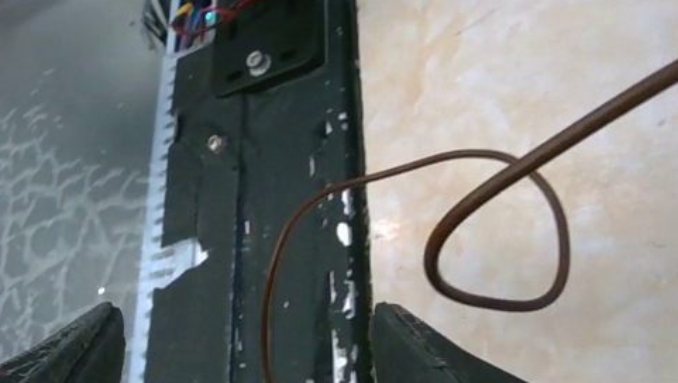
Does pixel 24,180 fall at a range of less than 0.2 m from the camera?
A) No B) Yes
A
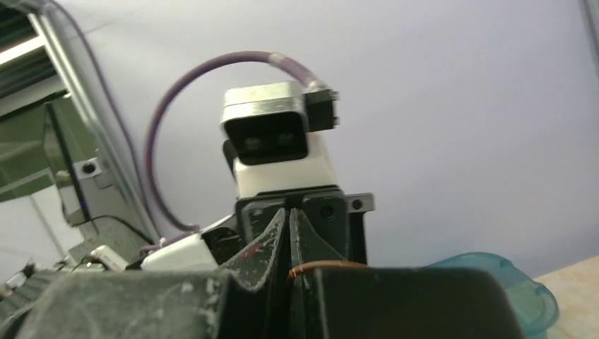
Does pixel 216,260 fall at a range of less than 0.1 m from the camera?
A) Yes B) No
B
